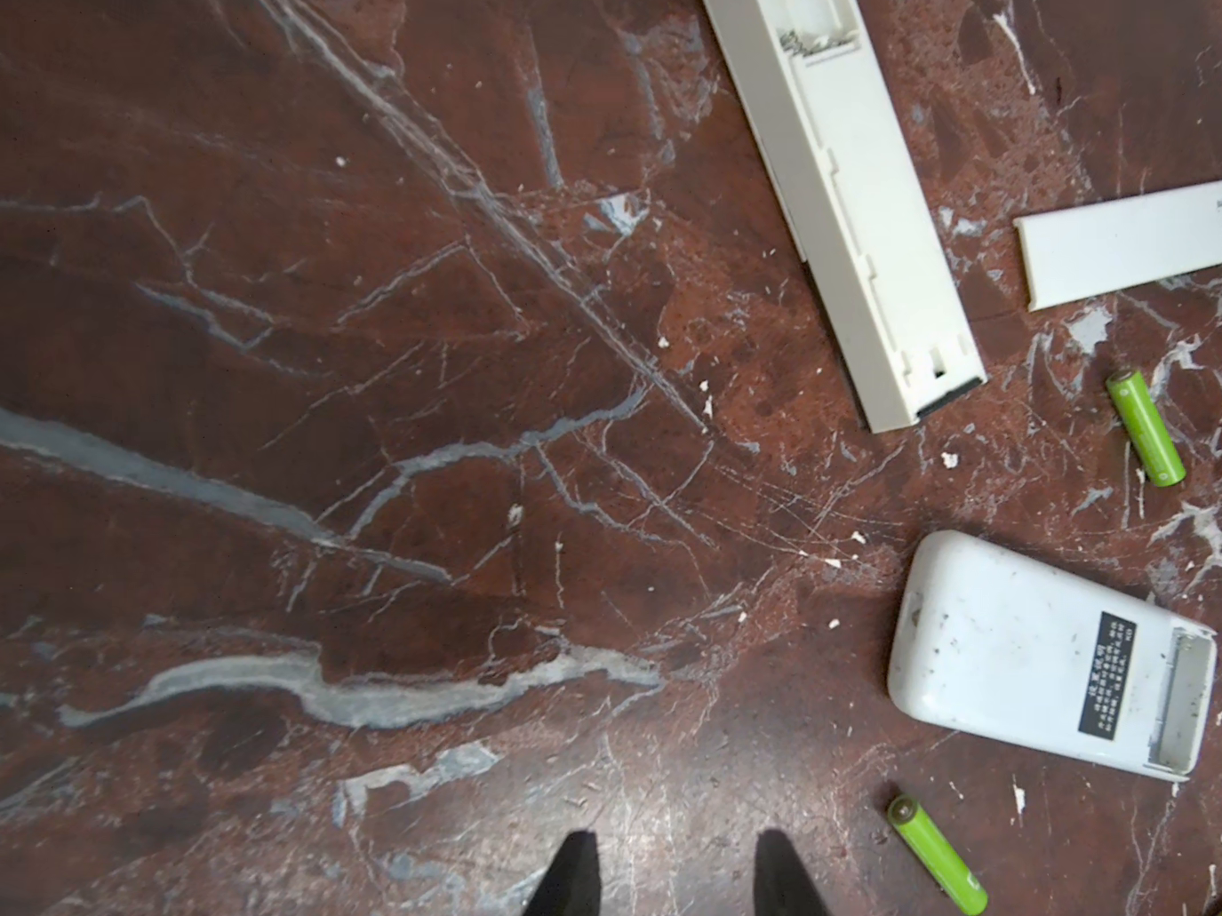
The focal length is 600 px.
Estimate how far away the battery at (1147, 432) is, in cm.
22.0
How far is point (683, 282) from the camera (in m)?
0.164
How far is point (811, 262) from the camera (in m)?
0.170
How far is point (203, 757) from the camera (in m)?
0.130
